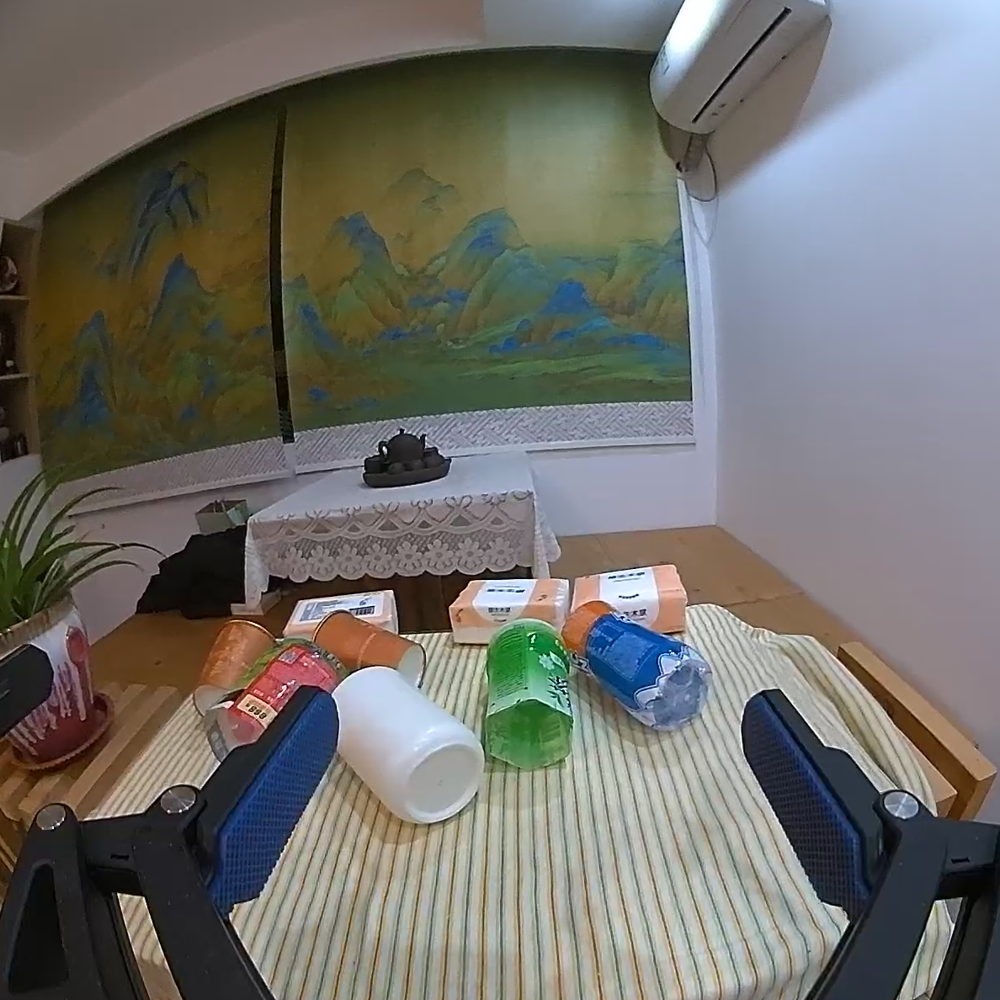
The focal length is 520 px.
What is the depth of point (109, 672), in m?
1.021
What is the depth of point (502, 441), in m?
1.831
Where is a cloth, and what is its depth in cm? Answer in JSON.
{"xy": [472, 521], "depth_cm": 116.8}
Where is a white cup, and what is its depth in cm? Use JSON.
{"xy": [416, 757], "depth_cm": 26.9}
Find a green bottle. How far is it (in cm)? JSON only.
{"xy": [528, 723], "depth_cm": 32.9}
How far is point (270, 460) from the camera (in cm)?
175.7
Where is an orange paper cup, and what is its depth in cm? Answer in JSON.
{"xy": [359, 643], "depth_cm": 41.7}
